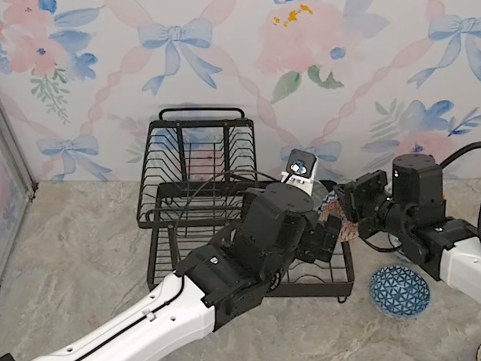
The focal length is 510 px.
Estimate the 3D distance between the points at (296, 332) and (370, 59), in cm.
56.1
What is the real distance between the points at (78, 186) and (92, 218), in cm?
11.7
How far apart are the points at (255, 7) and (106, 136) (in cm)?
44.0
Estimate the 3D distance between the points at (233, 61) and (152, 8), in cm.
18.3
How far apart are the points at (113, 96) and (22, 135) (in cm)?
24.4
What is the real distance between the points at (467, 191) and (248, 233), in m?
0.85
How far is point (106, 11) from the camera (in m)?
0.94
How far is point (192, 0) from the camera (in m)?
0.92
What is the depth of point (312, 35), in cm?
97.1
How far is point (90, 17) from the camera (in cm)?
94.6
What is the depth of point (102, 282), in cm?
106.0
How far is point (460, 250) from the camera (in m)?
0.62
